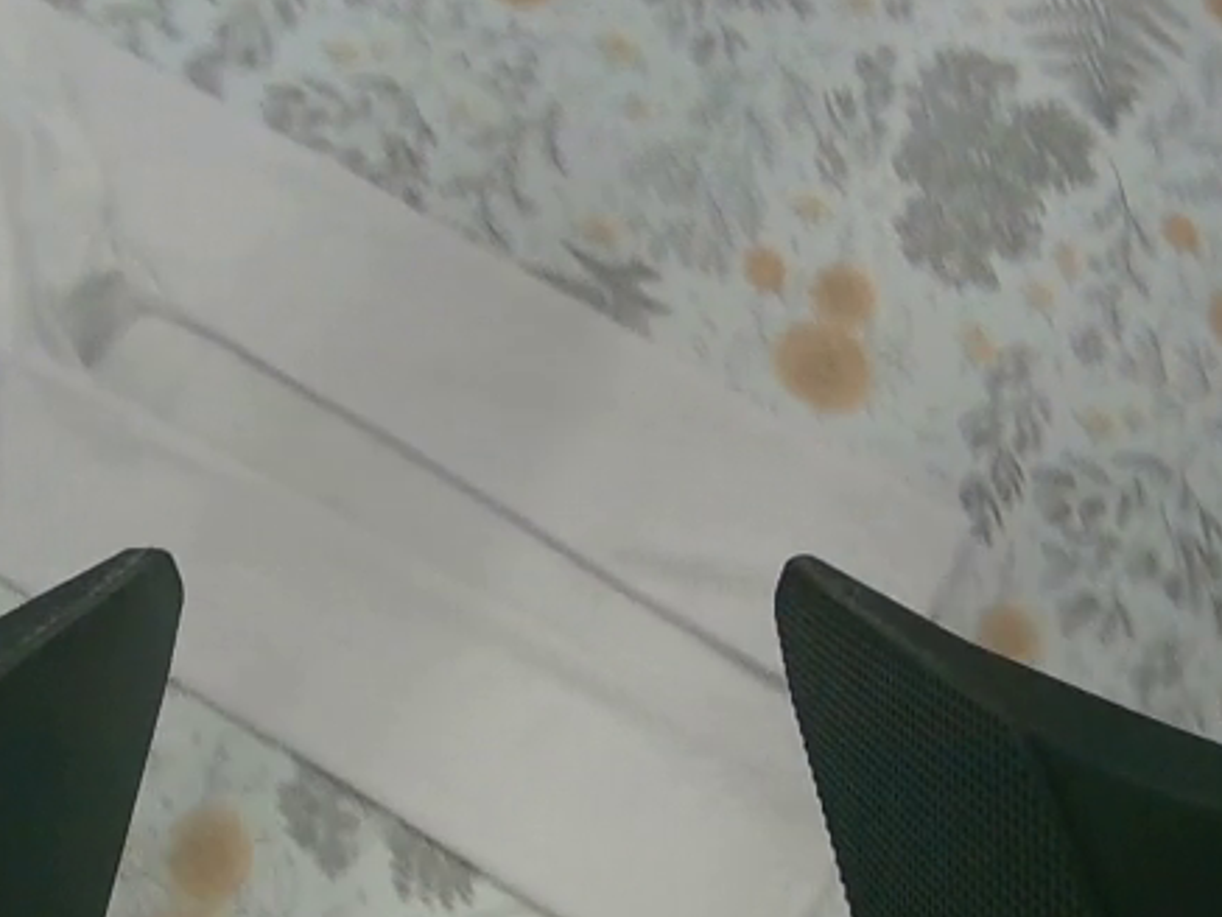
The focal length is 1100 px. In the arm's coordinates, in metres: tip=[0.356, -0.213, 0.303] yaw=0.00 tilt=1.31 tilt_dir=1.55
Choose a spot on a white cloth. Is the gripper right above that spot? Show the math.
White cloth: pixel (93, 317)
Where the gripper would land: (413, 816)
Offset right in the picture ~ -0.148 m
Offset up in the picture ~ 0.209 m
Picture right, in the arm's axes = (cos(yaw), sin(yaw)) = (cos(0.00), sin(0.00)) = (1.000, 0.000)
Picture up, in the arm's axes = (-sin(yaw), cos(yaw)) = (0.000, 1.000)
Move = offset right * picture right + offset up * picture up = -0.148 * (1.000, 0.000) + 0.209 * (0.000, 1.000) = (-0.148, 0.209) m
New position = tip + move = (0.356, -0.213) + (-0.148, 0.209) = (0.208, -0.004) m
Distance to move = sqrt((-0.148)**2 + 0.209**2) = 0.256 m
Lined up (within 0.02 m)? 0.256 >= 0.02, so no
